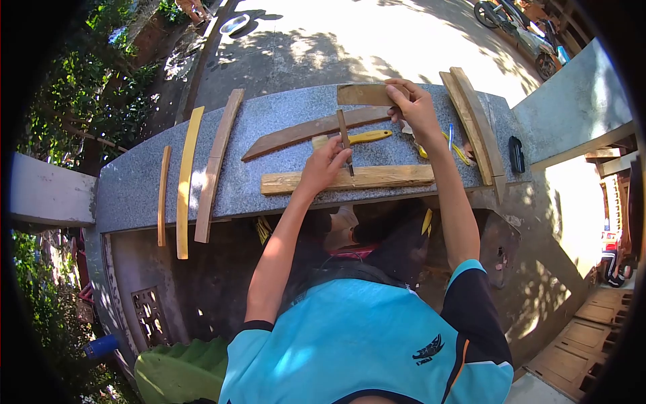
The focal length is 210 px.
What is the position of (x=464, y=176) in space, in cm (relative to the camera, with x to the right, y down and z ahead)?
(34.0, -8.0, 42.6)

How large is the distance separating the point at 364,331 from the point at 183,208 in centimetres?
50.7

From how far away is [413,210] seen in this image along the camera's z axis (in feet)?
2.182

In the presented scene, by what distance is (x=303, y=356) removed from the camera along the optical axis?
207 mm

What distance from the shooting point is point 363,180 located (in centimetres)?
41.1

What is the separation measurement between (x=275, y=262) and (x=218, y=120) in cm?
42.3

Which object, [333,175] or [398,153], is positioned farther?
[398,153]

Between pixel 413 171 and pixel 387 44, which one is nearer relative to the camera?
pixel 413 171

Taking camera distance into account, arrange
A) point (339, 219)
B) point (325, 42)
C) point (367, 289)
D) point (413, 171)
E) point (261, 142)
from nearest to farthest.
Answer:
point (367, 289) → point (413, 171) → point (261, 142) → point (339, 219) → point (325, 42)

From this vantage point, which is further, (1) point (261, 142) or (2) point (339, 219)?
(2) point (339, 219)

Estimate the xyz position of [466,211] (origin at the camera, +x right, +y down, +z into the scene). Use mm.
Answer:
(219, 5, 270)

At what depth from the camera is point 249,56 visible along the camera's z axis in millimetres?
1537

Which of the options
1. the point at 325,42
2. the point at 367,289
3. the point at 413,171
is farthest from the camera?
the point at 325,42

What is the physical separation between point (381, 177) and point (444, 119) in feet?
0.865

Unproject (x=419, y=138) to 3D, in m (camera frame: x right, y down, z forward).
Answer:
(0.146, -0.110, 0.289)

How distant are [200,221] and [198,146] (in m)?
0.213

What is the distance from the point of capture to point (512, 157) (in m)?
0.428

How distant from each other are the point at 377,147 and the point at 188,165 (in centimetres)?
49.4

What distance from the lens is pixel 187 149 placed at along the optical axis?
46.8 cm

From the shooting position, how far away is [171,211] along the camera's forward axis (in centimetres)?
45.7

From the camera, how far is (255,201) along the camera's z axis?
0.443 m

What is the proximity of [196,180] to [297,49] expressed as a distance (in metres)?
1.755

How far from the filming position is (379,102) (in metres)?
0.313
